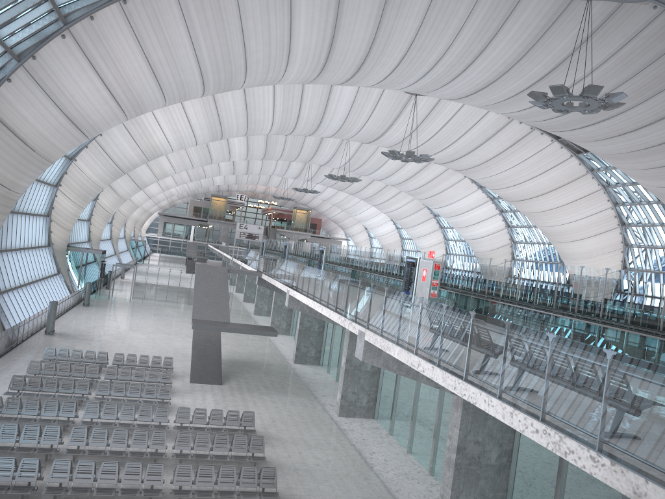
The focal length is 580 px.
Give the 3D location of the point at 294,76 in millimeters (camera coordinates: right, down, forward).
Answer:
(-2033, -9263, 30824)

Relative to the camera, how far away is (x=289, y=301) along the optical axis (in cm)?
2319

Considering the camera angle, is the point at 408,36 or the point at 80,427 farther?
the point at 408,36

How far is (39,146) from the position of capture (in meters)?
26.2

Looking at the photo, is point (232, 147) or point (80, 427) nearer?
point (80, 427)

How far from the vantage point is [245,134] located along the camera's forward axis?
48554mm

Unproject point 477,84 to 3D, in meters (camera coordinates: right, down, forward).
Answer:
(8.09, -9.22, 32.11)

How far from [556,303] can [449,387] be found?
8.83 m

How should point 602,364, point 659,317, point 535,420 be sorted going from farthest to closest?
point 659,317 > point 535,420 > point 602,364

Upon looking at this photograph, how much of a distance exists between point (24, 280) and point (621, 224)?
47.8 metres

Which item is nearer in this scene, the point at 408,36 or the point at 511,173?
the point at 408,36

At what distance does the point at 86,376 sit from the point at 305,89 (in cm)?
2716

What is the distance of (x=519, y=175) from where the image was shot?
2017 inches

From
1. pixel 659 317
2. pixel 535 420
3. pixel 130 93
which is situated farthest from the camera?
pixel 130 93

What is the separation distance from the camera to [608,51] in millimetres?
28433

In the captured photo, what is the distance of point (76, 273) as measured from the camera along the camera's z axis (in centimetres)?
4858

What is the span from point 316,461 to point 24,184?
1962 centimetres

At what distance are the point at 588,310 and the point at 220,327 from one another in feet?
47.8

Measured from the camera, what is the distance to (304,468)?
57.5 feet

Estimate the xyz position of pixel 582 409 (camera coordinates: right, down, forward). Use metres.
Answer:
(2.69, 1.72, 6.20)

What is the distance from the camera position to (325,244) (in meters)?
44.4

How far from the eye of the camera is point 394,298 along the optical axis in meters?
11.9

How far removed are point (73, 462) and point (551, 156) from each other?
43.4m
